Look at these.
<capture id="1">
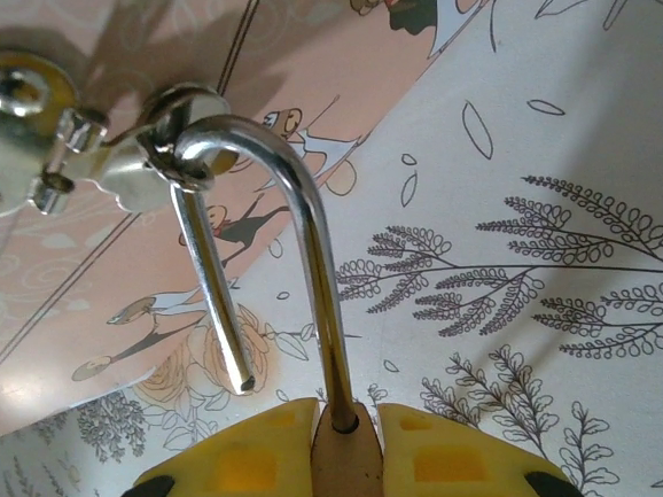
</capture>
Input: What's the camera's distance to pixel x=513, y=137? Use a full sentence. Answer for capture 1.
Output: The camera is separated from pixel x=513, y=137 by 9 cm.
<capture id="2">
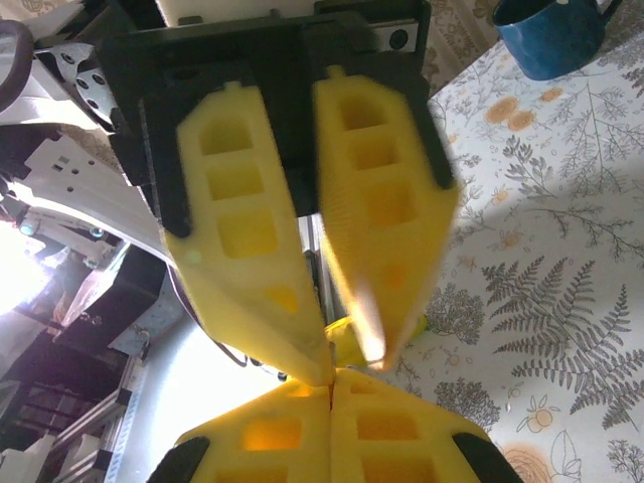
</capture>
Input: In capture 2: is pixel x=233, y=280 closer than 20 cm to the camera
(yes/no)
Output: yes
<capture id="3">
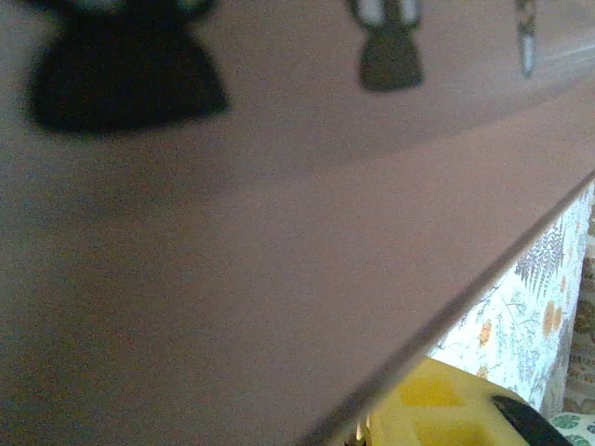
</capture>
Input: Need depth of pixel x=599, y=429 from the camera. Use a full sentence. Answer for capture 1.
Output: The photo places pixel x=599, y=429 at a depth of 9 cm.
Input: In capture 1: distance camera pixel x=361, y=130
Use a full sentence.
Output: Pixel x=361, y=130 lies at roughly 10 cm from the camera.
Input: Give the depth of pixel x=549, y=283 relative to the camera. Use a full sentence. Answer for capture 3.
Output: The depth of pixel x=549, y=283 is 37 cm.
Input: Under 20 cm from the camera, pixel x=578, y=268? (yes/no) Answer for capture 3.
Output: no
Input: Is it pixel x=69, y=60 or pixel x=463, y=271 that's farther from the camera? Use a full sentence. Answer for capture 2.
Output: When pixel x=69, y=60 and pixel x=463, y=271 are compared by camera distance, the farther is pixel x=463, y=271.
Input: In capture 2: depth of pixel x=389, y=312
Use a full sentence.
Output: Looking through the camera, pixel x=389, y=312 is about 7 cm away.
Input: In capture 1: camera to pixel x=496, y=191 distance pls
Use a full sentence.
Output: The estimated depth of pixel x=496, y=191 from the camera is 9 cm.
